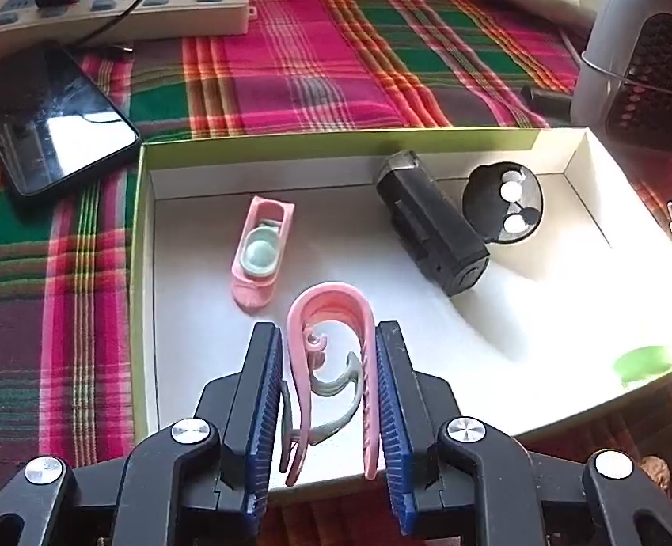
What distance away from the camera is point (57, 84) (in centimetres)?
25.5

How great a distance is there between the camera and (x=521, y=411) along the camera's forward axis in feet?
0.605

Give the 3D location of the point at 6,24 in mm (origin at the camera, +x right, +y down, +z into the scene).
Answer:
(-252, -181, 272)

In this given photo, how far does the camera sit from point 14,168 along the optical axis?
0.689ft

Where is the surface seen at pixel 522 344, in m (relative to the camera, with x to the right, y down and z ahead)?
(0.082, 0.033, 0.203)

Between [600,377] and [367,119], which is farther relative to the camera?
[367,119]

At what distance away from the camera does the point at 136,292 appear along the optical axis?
0.158 meters

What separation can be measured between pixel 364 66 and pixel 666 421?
29.5cm

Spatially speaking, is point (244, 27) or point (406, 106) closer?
point (406, 106)

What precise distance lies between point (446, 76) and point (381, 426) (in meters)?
0.300

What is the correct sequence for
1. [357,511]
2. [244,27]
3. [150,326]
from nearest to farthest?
[357,511]
[150,326]
[244,27]

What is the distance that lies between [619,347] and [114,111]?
0.969 ft

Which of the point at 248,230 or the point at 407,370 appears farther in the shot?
the point at 248,230

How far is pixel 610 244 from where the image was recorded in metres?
0.245

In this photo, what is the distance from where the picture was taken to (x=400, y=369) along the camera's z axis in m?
0.100

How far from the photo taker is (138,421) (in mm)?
133

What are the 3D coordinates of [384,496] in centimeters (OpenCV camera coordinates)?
(1.7, 7.9, 15.9)

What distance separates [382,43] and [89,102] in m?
0.225

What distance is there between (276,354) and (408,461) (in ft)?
0.141

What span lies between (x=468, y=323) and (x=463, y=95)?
179mm

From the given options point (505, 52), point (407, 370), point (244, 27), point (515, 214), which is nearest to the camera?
point (407, 370)

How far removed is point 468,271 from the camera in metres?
0.199

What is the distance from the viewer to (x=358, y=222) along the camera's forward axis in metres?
0.230
